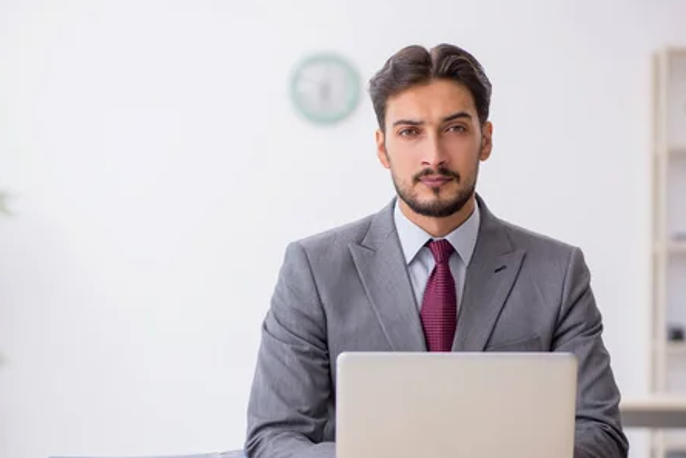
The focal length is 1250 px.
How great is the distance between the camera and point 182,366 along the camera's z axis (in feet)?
17.3

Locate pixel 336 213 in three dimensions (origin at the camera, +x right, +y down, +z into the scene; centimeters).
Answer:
(-3, -7, 528)

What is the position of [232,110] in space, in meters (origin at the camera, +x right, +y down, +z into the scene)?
(-0.47, -0.50, 5.27)

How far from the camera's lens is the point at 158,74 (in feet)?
17.2

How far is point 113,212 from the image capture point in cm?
523

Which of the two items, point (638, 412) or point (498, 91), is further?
point (498, 91)

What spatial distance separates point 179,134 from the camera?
5.26 m

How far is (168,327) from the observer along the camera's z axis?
5.24 metres

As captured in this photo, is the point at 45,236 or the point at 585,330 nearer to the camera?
the point at 585,330

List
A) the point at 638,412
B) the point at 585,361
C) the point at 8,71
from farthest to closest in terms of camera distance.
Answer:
the point at 8,71, the point at 638,412, the point at 585,361

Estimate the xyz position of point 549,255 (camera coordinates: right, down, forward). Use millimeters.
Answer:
(421, 53, 2558)

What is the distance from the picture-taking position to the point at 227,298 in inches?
207

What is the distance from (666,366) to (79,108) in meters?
2.71

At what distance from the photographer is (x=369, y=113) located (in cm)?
534

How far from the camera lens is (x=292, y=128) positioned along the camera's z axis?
529 cm

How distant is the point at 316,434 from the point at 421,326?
0.30 meters

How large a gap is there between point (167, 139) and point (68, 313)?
2.76ft

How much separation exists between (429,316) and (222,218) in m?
2.86

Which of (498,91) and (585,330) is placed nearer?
(585,330)

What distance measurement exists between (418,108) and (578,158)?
3.03m

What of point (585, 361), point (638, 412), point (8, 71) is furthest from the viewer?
point (8, 71)

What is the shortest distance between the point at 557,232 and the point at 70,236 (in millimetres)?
2068

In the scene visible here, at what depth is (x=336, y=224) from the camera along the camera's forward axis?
5.25 meters
